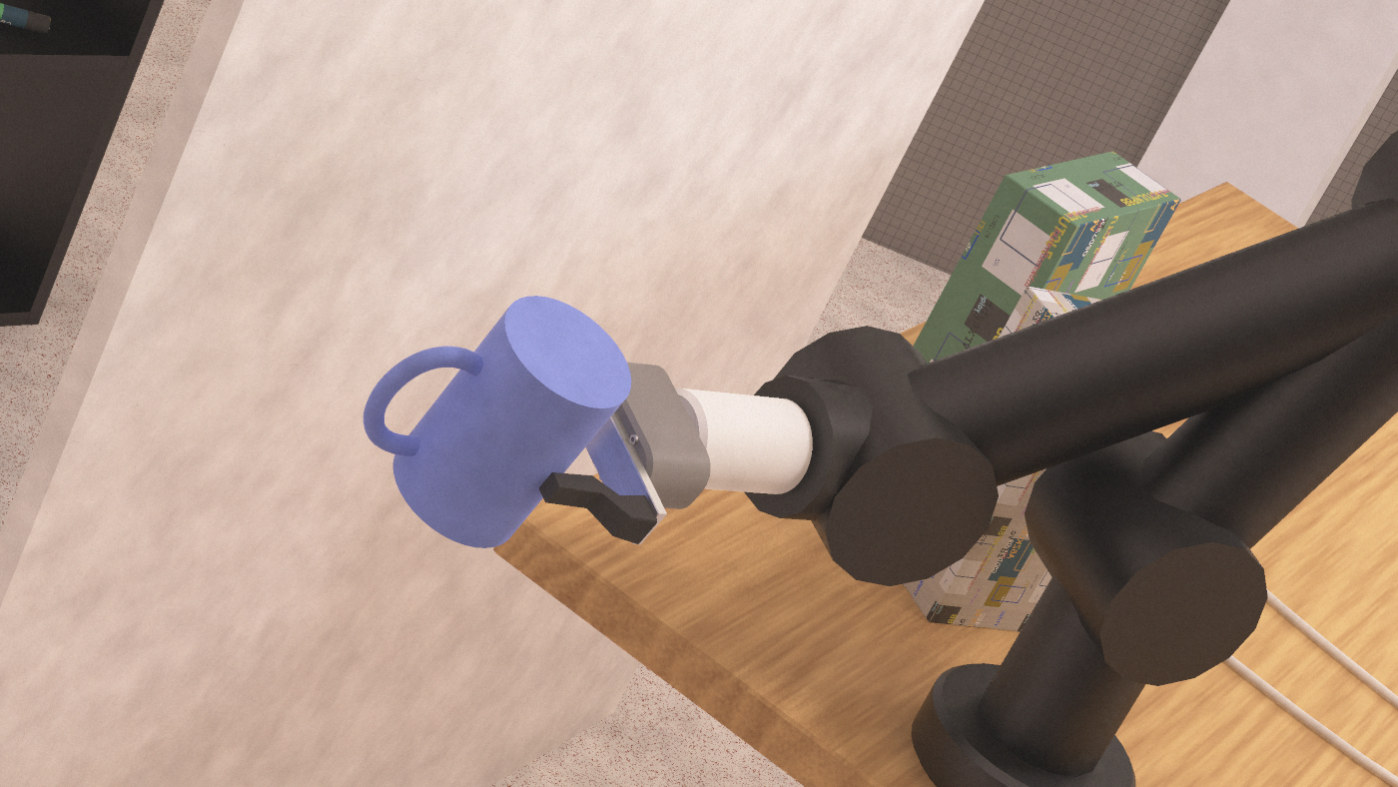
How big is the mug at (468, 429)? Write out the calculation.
Actual size ~ 12.2 cm
Edge pixels: (407, 503), (571, 306)
Size in pixels = sqrt((571 - 407)**2 + (503 - 306)**2) = 256 px
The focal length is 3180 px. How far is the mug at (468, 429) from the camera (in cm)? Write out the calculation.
Distance from the camera = focal length * actual size / size in pixels = 3180 * 12.2 / 256 = 151.5 cm
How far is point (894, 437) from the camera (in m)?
1.622
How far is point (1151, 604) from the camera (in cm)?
165.2
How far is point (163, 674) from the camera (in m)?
2.249
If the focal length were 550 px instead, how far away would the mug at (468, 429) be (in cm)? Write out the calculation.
Distance from the camera = focal length * actual size / size in pixels = 550 * 12.2 / 256 = 26.2 cm
